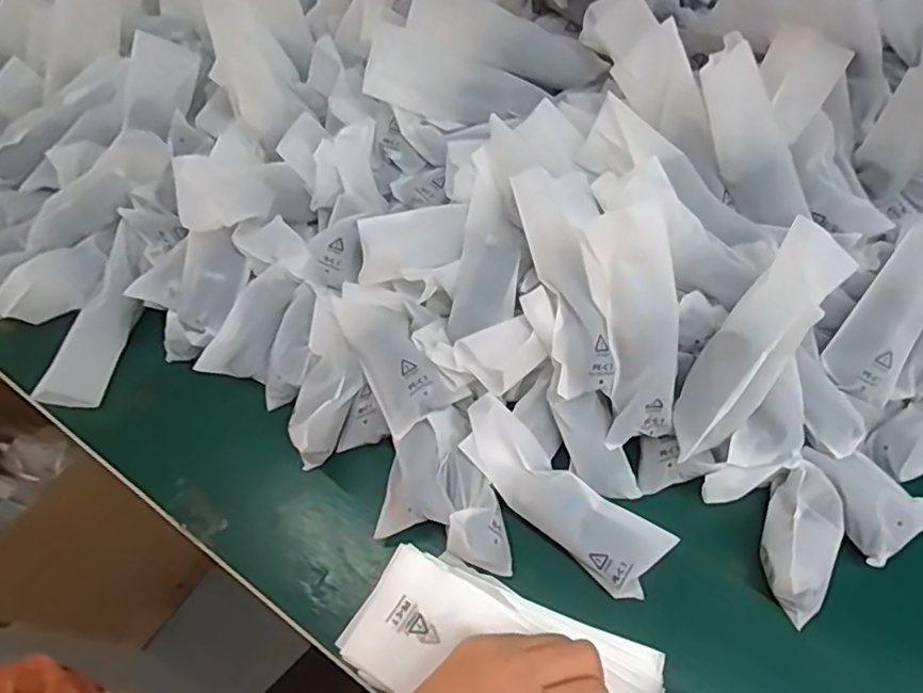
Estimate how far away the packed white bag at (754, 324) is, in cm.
36.3
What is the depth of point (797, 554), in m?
0.350
